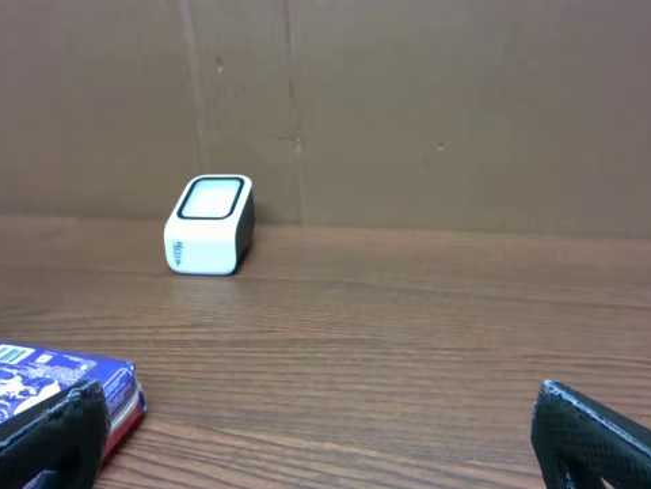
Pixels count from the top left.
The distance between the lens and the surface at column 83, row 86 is 25.3 in.
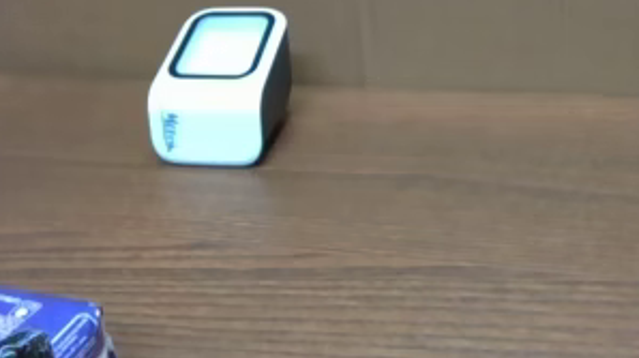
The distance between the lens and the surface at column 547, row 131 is 21.4 in.
